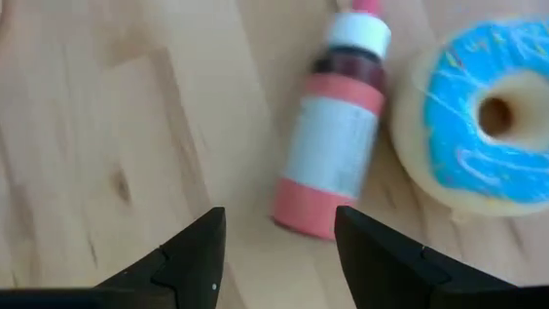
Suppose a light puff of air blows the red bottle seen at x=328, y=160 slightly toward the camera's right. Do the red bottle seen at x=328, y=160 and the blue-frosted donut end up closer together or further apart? closer together
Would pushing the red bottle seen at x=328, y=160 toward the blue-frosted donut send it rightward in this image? yes
